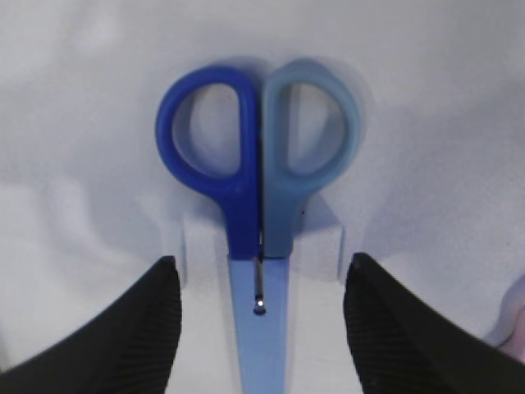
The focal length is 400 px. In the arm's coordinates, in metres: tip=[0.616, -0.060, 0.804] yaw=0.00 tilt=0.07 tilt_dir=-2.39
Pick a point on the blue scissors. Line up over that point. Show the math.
Blue scissors: at (258, 164)
Going straight down, the gripper lands at: (260, 265)
Offset right in the picture: about 0.000 m
Offset up in the picture: about 0.032 m
Picture right, in the arm's axes = (cos(yaw), sin(yaw)) = (cos(0.00), sin(0.00)) = (1.000, 0.000)
Picture up, in the arm's axes = (-sin(yaw), cos(yaw)) = (0.000, 1.000)
Move = offset right * picture right + offset up * picture up = 0.000 * (1.000, 0.000) + 0.032 * (0.000, 1.000) = (0.000, 0.032) m
Target = tip + move = (0.616, -0.060) + (0.000, 0.032) = (0.616, -0.028) m
Length of the move = sqrt(0.000^2 + 0.032^2) = 0.032 m
Already lined up (within 0.02 m)? 0.032 >= 0.02, so no
